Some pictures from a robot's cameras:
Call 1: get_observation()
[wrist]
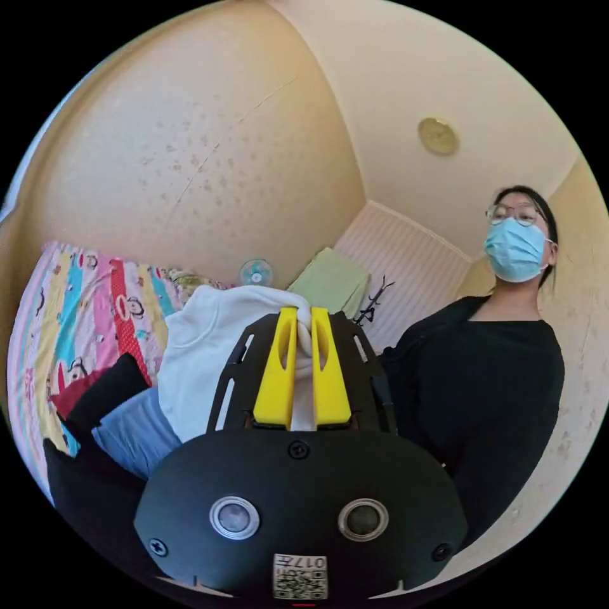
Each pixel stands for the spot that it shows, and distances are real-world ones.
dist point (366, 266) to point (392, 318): 0.87 m
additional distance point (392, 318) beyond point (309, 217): 0.37 m
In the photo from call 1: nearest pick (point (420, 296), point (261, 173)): Point (261, 173)
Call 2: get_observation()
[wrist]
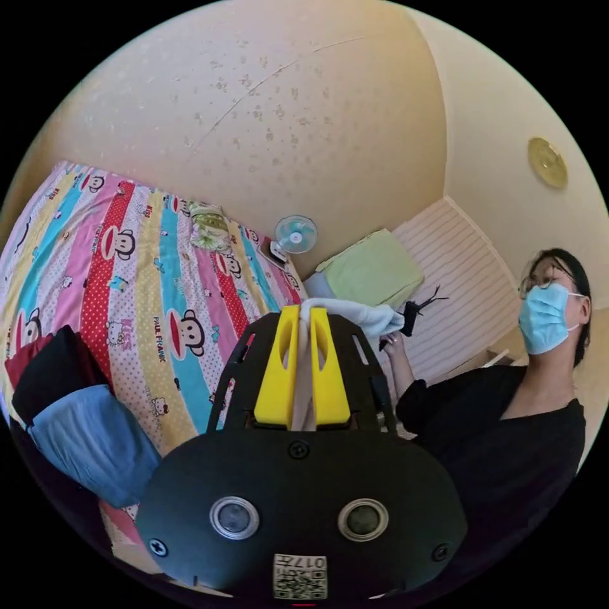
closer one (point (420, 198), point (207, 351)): Point (207, 351)
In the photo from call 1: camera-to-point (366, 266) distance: 2.59 m
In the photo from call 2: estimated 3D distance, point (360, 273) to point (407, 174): 1.29 m
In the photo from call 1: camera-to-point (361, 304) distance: 2.58 m
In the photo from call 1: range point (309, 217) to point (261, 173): 0.88 m
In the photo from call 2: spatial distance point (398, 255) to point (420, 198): 0.89 m
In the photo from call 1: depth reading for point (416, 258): 2.33 m
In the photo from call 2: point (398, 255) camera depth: 1.99 m
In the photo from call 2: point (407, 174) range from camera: 1.40 m
